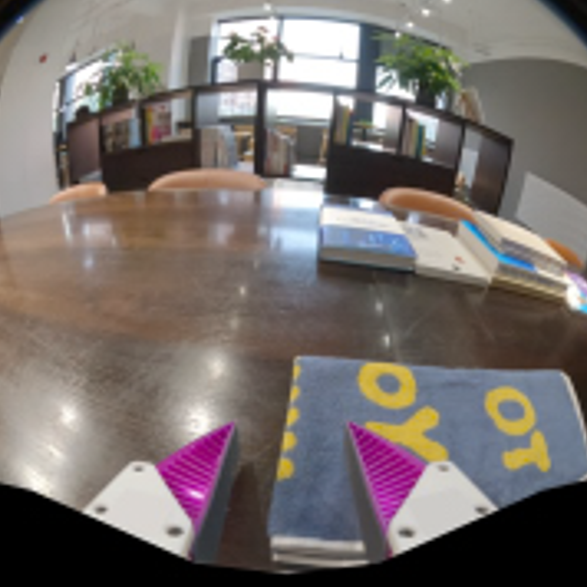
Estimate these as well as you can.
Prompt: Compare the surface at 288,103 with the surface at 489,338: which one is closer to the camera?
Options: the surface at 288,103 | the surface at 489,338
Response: the surface at 489,338

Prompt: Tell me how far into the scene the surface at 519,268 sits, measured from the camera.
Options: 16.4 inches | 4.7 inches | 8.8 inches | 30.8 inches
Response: 16.4 inches

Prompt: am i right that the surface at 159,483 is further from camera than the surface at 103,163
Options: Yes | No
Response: No

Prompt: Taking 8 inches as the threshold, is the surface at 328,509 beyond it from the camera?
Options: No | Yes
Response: No

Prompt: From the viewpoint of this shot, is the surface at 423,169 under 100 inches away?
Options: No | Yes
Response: Yes

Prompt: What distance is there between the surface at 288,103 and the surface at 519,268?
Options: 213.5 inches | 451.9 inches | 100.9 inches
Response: 213.5 inches

